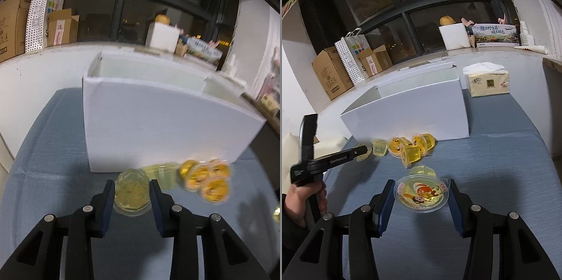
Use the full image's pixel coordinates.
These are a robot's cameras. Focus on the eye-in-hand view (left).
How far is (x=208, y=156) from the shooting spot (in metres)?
0.184

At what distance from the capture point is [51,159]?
0.516 ft

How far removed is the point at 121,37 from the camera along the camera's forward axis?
70.9 centimetres

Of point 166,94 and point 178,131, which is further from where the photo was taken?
point 178,131

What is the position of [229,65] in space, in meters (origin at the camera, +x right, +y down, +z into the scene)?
(0.575, -0.488, 0.603)

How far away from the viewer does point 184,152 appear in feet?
0.533

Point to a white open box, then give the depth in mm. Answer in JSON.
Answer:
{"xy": [156, 125], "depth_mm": 122}

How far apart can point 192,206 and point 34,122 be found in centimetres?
32.2

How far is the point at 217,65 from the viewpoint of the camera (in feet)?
2.324

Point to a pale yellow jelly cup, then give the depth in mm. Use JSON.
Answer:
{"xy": [131, 192], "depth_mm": 111}

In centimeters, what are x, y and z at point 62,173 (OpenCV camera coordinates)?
(-10.2, 4.3, 14.8)

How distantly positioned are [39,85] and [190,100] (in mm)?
457

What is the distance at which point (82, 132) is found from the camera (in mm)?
211

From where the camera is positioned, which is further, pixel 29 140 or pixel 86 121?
pixel 29 140

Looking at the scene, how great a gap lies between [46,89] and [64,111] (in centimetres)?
20.8

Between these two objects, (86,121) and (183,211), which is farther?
(86,121)

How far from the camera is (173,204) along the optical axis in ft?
0.272

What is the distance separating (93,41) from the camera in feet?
2.191

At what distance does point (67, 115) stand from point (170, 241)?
10.85 inches
